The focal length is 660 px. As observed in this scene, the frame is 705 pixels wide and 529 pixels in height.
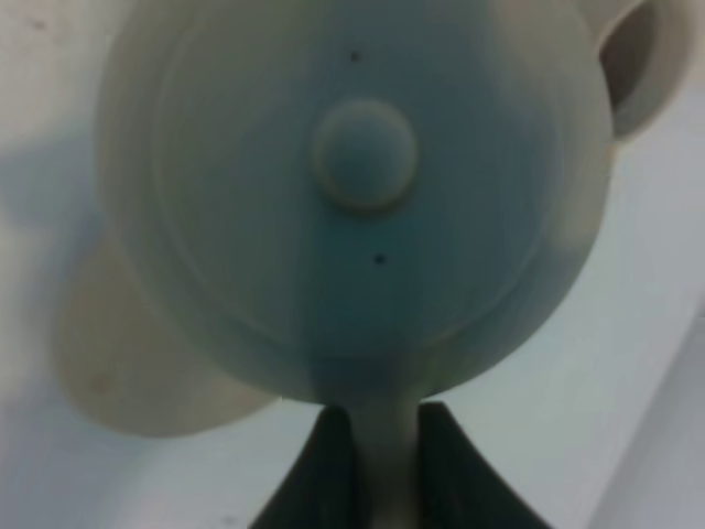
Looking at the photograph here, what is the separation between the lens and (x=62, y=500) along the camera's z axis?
25.8 cm

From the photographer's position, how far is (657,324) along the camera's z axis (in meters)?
0.46

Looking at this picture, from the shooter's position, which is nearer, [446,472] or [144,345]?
[446,472]

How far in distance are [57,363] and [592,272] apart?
0.922 ft

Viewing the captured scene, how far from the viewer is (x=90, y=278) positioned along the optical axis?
209 millimetres

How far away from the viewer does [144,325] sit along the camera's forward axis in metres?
0.22

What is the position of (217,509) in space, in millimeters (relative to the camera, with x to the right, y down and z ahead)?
(-60, 109, 304)

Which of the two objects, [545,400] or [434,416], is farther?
[545,400]

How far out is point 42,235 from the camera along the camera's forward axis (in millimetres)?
199

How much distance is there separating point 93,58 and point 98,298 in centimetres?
7.4

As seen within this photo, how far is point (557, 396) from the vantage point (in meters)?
0.43

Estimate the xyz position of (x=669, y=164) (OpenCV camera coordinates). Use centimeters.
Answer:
(16.9, -5.5, 35.5)

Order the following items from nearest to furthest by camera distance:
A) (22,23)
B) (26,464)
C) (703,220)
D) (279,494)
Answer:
(279,494) < (22,23) < (26,464) < (703,220)

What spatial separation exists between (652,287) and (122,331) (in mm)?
336

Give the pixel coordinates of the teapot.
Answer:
(364, 198)

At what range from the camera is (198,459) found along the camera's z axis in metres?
0.28

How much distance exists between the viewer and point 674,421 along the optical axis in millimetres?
568

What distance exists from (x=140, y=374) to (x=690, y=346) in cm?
43.0
